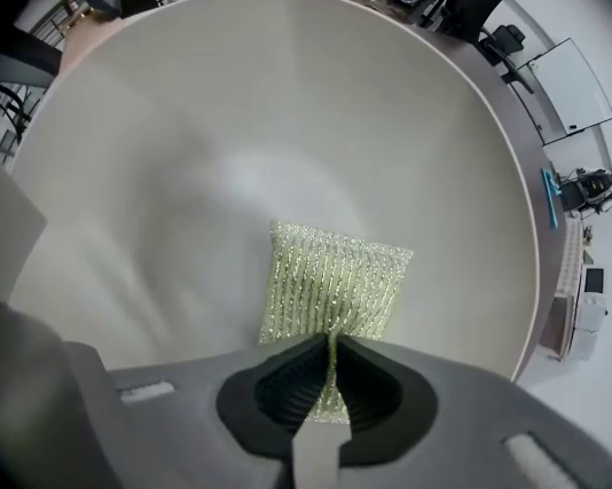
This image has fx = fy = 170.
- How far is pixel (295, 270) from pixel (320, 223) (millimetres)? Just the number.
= 37
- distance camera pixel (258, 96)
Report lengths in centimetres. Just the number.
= 9.9
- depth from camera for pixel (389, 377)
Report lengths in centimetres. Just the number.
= 5.4
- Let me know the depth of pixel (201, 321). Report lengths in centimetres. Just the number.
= 11.2
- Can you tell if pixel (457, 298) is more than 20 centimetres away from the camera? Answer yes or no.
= No.
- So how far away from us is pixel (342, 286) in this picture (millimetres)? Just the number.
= 112
